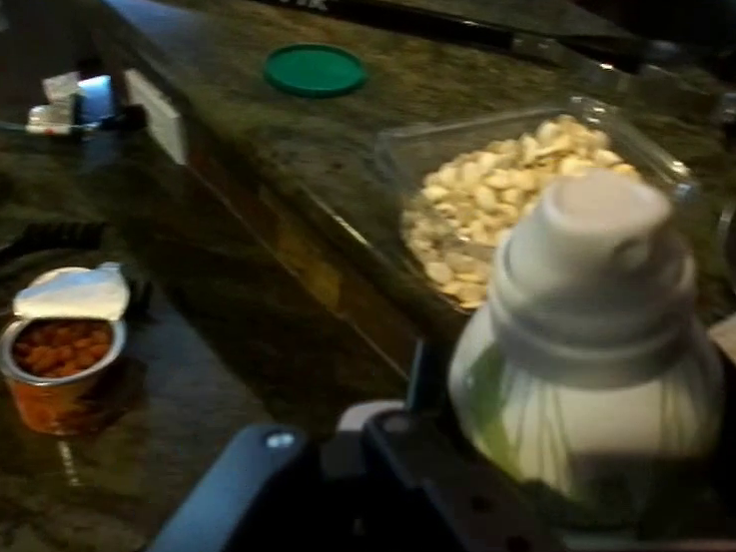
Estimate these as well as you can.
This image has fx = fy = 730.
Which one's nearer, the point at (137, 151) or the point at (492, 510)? the point at (492, 510)
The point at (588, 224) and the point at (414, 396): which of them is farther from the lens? the point at (414, 396)
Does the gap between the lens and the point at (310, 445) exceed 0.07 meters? yes
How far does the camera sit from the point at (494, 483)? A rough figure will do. 0.10 meters
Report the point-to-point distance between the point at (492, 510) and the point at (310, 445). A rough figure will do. 0.04 meters
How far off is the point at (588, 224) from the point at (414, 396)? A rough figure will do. 0.05 meters
